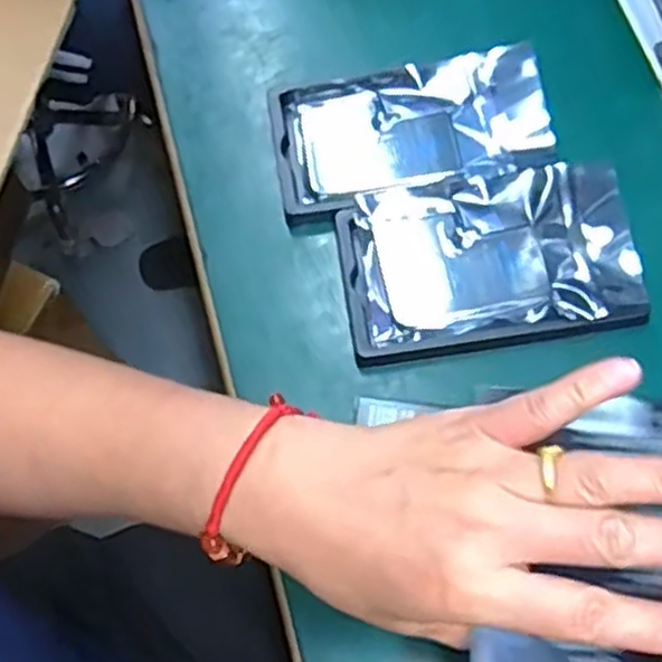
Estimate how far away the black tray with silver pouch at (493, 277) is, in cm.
45.9
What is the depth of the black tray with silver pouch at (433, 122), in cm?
49.0
